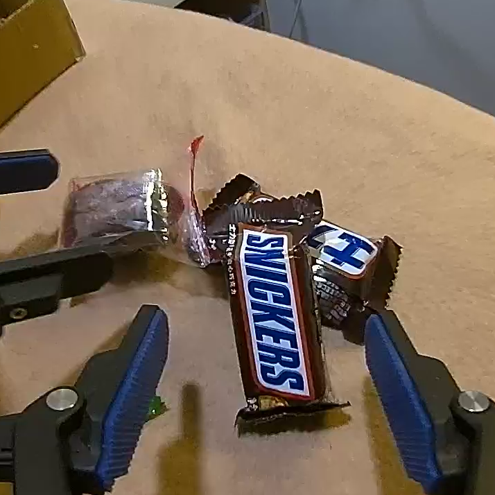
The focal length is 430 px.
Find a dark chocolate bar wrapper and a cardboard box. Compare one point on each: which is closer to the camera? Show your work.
Dark chocolate bar wrapper: at (273, 307), depth ≈ 13.0 cm
Cardboard box: at (7, 35), depth ≈ 22.2 cm
Comparison: 13.0 < 22.2
Answer: dark chocolate bar wrapper
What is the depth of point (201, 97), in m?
0.233
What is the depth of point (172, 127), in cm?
22.3
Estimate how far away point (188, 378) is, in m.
0.150
